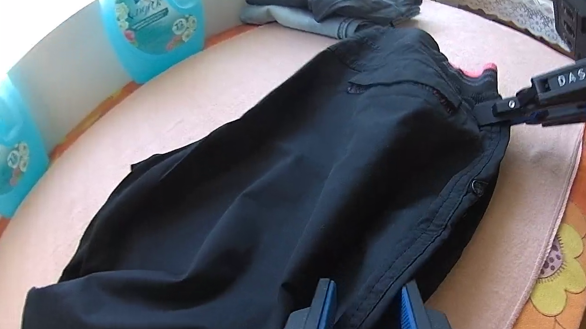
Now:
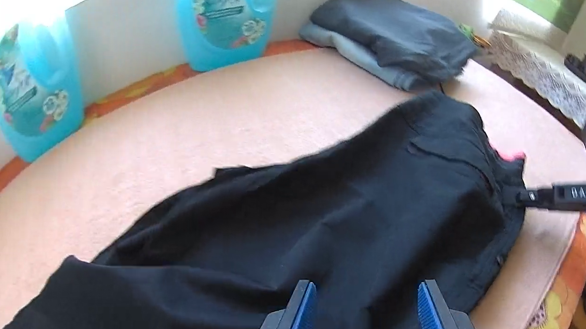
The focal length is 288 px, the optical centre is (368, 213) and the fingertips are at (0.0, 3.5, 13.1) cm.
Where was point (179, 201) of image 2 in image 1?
[103, 209]
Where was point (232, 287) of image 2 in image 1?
[145, 284]
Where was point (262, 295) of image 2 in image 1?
[175, 288]
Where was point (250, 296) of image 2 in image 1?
[164, 291]
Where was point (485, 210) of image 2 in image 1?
[445, 131]
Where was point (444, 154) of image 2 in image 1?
[384, 81]
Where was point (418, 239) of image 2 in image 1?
[354, 185]
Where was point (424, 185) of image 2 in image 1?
[363, 121]
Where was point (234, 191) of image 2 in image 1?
[147, 184]
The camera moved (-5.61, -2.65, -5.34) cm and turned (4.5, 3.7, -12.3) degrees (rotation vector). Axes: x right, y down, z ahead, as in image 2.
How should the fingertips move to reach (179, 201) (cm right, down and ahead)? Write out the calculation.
In image 1: (103, 209)
Lens distortion: too large to triangulate
Depth by eye ≈ 20.6 cm
Right of the camera ≈ -16.0 cm
Down from the camera ≈ -1.0 cm
Offset = (right, down, depth) - fingertips = (-16.0, -1.0, 20.6) - (0.0, 3.5, 13.1) = (-16.0, -4.5, 7.5) cm
Would the fingertips close on that exact spot? no
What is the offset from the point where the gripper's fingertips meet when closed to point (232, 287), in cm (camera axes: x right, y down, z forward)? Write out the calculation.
In image 1: (145, 284)
Lens distortion: too large to triangulate
Depth by eye ≈ 16.5 cm
Right of the camera ≈ -8.7 cm
Down from the camera ≈ 4.7 cm
Offset = (right, down, depth) - fingertips = (-8.7, 4.7, 16.5) - (0.0, 3.5, 13.1) = (-8.7, 1.2, 3.4) cm
Would the fingertips close on that exact spot? no
